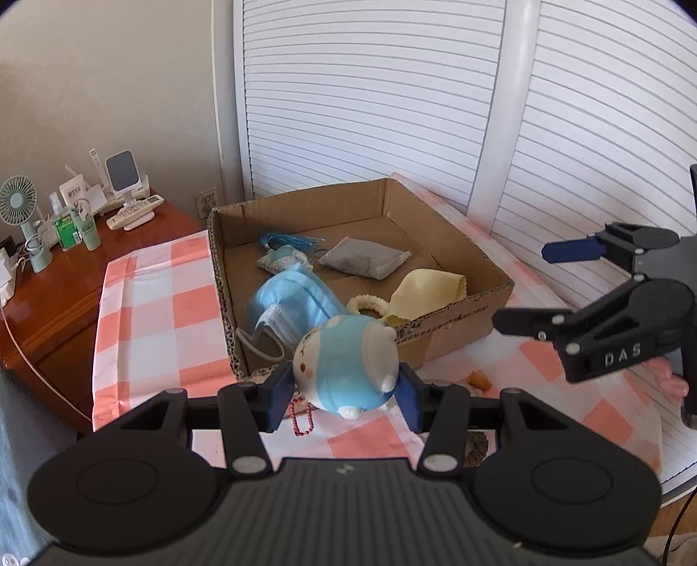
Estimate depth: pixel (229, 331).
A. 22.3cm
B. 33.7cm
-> A.
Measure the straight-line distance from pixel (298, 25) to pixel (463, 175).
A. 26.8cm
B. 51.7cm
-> B.
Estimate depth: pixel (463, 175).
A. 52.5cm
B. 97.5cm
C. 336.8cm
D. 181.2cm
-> A.
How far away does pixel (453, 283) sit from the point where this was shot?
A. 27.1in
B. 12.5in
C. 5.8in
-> B.
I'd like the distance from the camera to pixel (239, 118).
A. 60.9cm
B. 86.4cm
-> B.
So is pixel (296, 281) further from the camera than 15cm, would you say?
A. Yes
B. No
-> A.
